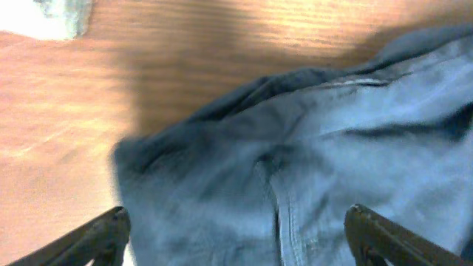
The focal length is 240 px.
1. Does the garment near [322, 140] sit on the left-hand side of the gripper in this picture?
No.
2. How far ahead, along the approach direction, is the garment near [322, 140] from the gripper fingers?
101 millimeters.
